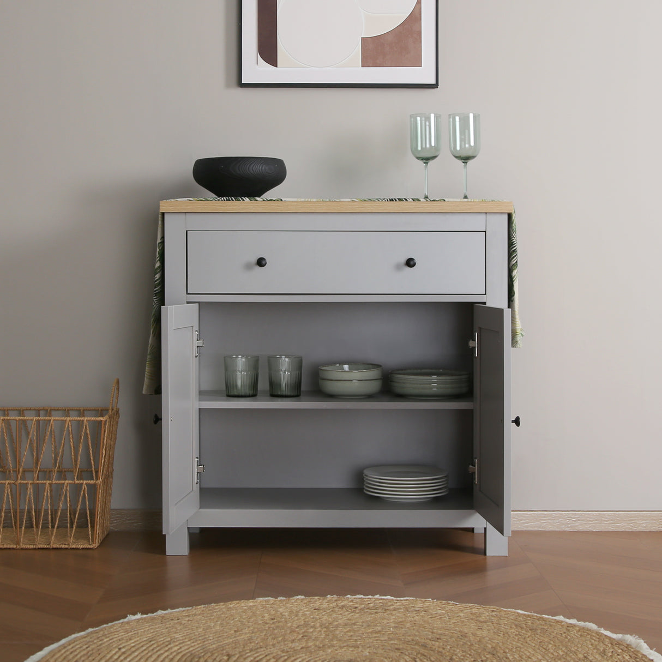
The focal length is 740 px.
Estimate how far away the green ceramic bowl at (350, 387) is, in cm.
226.2
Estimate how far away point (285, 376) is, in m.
2.281
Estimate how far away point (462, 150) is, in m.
2.270
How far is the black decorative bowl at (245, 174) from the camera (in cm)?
221.1
